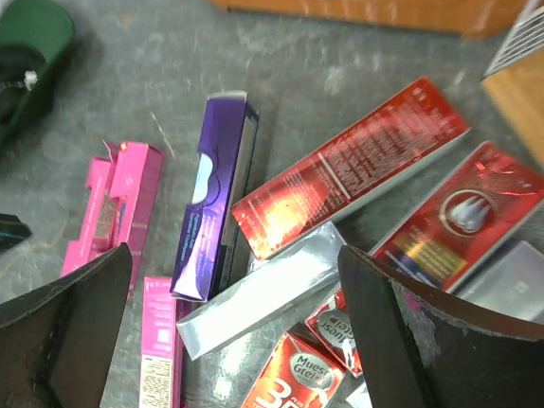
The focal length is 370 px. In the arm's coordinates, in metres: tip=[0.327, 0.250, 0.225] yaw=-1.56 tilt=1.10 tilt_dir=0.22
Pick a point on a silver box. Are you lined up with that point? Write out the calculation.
Silver box: pixel (304, 268)
Spot straight below the gripper: (312, 264)
Error right in the image ≈ -0.007 m
Error up in the image ≈ -0.003 m
Image right, in the arm's axes = (cos(yaw), sin(yaw)) = (cos(-1.56), sin(-1.56)) = (0.011, -1.000)
Image up, in the arm's axes = (-sin(yaw), cos(yaw)) = (1.000, 0.011)
Move = error right × image right + error up × image up = -0.007 × (0.011, -1.000) + (-0.003) × (1.000, 0.011) = (-0.003, 0.007) m
Goal = tip + move = (0.327, 0.250) + (-0.003, 0.007) = (0.324, 0.257) m
Length of the move = √((-0.003)² + 0.007²) = 0.008 m
Lined up (within 0.02 m)? 0.008 < 0.02, so yes
